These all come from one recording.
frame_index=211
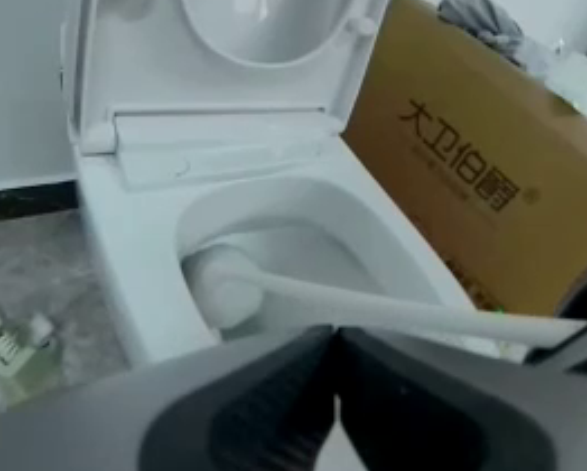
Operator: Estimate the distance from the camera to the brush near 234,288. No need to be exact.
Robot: 16in.
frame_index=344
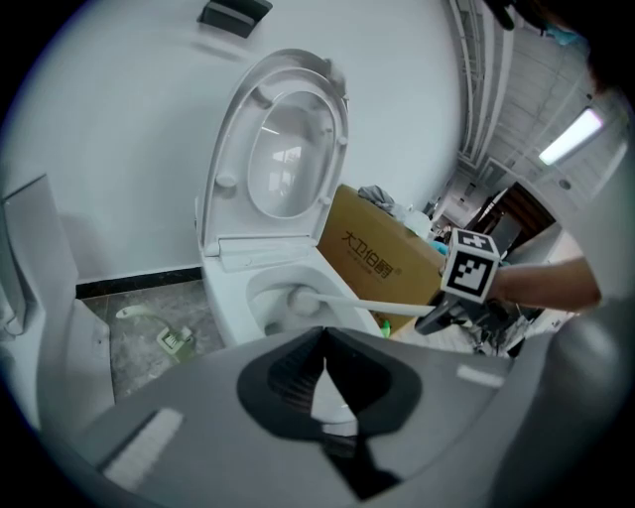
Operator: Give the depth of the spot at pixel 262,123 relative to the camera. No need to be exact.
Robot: 9in.
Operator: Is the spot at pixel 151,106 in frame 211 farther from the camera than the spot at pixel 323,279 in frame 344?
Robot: Nope.
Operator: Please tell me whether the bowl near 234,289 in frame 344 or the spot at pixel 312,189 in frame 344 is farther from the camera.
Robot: The spot at pixel 312,189 in frame 344.
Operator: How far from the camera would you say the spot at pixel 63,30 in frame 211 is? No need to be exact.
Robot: 13in.
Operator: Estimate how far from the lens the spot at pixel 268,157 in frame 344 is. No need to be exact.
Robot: 13in.
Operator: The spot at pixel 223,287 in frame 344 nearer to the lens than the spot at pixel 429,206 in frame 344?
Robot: Yep.
